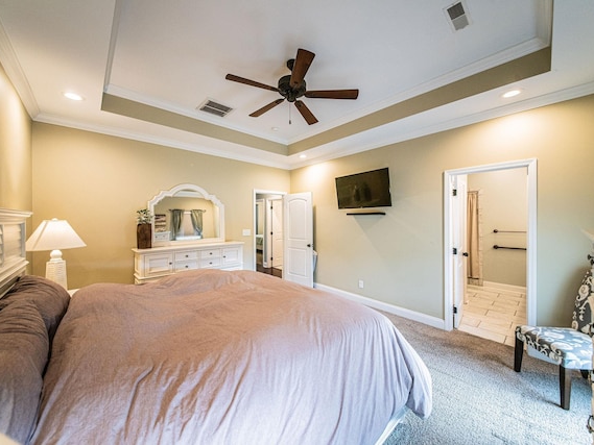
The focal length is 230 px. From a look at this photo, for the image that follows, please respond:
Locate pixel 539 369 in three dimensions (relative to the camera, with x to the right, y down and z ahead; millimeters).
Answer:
(2220, 1355, 2229)

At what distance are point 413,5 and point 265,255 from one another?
19.2ft

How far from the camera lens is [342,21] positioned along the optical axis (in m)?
1.78

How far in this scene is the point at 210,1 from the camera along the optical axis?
61.7 inches

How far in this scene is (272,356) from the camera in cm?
108

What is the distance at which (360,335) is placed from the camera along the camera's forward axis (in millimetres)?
1406

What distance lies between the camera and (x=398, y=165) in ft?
11.2

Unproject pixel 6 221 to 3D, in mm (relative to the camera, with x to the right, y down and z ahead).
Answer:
(-2063, -9, 1547)

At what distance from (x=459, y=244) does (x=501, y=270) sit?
2391 mm

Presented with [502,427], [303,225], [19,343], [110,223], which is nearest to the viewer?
[19,343]

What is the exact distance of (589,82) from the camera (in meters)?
2.17

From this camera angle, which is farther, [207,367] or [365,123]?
[365,123]

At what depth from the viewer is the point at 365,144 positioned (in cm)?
371

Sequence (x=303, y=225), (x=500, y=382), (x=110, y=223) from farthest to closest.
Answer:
1. (x=303, y=225)
2. (x=110, y=223)
3. (x=500, y=382)

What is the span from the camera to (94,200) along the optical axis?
111 inches

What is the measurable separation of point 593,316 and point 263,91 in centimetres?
309

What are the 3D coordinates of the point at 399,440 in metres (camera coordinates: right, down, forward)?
(0.66, 1.42, 1.53)

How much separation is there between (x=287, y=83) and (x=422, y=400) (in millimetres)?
2737

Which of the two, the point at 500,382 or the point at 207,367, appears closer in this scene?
the point at 207,367

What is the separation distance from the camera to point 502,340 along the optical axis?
278cm

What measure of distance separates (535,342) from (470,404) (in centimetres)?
77

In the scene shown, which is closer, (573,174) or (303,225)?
(573,174)

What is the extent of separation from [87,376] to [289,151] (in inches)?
158
